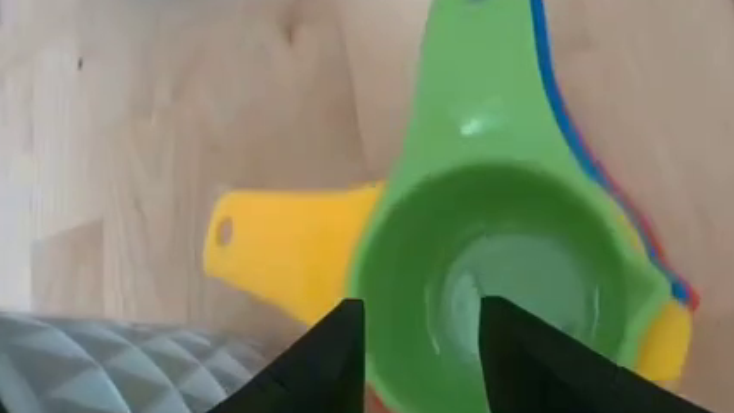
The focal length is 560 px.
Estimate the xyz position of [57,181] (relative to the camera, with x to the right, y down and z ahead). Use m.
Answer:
(-0.158, -0.013, 0.289)

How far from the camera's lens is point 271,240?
0.554ft

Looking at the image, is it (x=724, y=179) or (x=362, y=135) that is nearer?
(x=724, y=179)

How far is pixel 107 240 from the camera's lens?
0.873 ft

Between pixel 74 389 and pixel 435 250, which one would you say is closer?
pixel 74 389

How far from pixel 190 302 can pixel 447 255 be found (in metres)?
0.137

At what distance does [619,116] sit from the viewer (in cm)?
18.9

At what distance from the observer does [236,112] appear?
0.832 feet

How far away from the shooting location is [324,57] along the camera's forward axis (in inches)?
9.52

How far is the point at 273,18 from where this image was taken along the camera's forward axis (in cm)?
25.8

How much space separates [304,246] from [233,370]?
0.040m

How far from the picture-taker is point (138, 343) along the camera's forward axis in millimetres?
138

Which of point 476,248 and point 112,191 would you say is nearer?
point 476,248

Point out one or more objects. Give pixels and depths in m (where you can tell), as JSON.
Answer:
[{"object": "green top cup", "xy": [495, 284]}, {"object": "yellow handle", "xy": [283, 248], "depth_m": 0.165}]

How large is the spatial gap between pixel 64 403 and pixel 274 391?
0.058 m

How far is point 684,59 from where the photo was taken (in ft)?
0.605

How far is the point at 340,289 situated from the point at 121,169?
17.0 centimetres

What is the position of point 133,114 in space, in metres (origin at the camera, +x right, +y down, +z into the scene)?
(-0.115, -0.045, 0.279)
